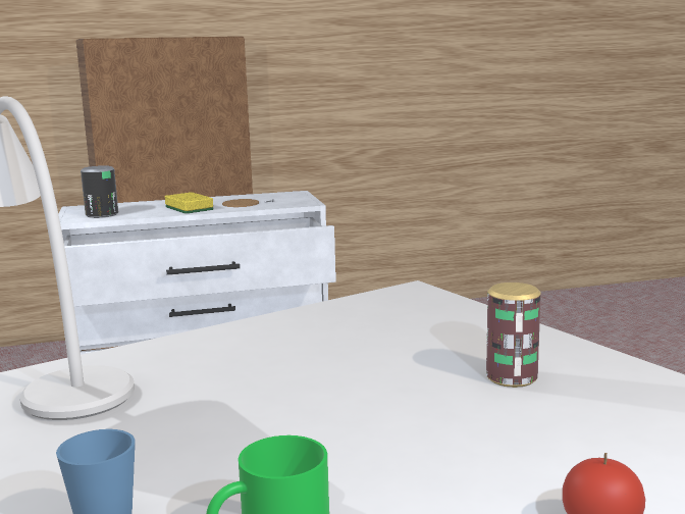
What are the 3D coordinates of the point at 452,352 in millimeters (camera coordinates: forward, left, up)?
(1151, -156, -136)

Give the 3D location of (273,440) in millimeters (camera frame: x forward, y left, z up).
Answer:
(733, 62, -166)

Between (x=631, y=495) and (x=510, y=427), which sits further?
(x=510, y=427)

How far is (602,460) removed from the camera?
0.714m

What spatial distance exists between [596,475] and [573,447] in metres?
0.180

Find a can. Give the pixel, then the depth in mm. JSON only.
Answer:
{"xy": [513, 333], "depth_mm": 1006}

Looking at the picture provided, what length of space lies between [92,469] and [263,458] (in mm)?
148

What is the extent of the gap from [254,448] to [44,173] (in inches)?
18.06

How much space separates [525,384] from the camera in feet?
3.364

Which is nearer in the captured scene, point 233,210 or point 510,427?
point 510,427

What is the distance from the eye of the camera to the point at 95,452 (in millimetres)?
762

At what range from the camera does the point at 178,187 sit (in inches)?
114.12

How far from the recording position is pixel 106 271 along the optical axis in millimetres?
1672

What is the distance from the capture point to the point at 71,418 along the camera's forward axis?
3.184 ft

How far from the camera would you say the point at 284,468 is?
742mm

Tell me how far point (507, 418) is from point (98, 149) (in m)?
2.113

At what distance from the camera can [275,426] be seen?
0.939 metres

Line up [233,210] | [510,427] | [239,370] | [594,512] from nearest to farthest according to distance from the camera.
[594,512]
[510,427]
[239,370]
[233,210]
